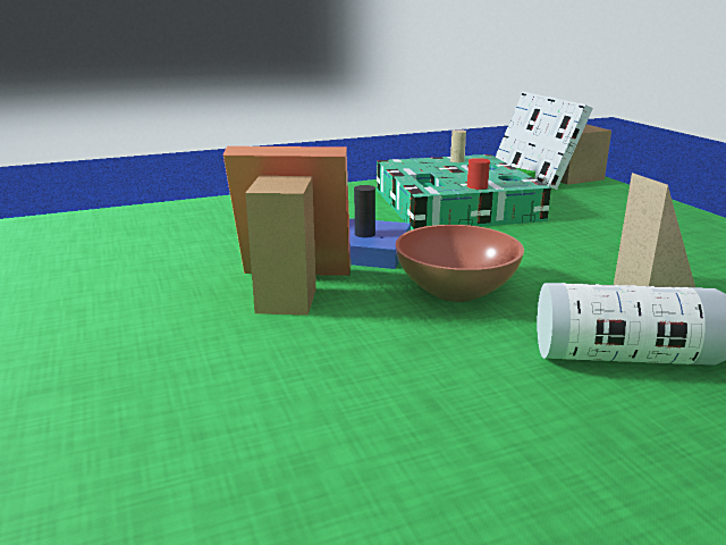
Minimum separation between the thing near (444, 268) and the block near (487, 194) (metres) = 0.13
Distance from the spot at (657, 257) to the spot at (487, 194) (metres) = 0.28
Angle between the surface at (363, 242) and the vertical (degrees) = 85
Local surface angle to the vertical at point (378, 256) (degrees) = 0
